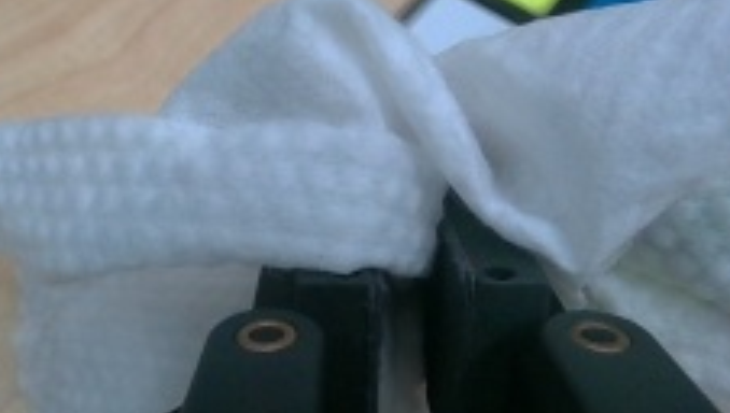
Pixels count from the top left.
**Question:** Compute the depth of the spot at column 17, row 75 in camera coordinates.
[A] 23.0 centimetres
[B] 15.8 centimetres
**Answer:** B

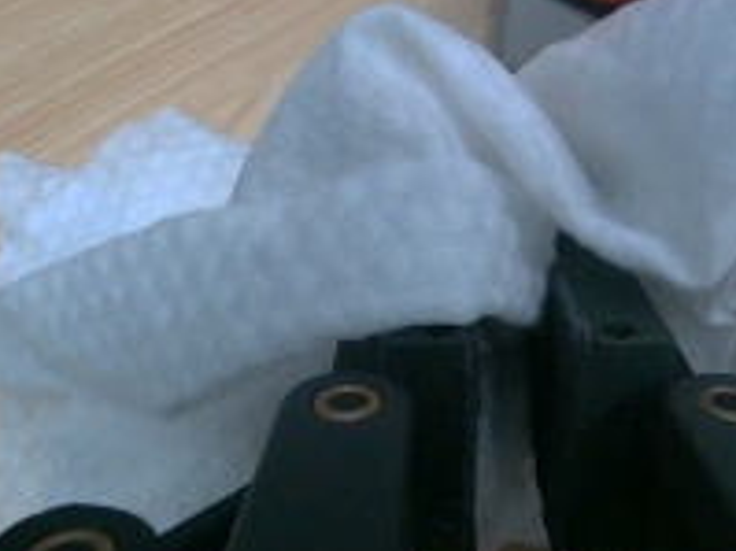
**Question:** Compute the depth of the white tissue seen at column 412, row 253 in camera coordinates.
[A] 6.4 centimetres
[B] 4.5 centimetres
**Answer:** A

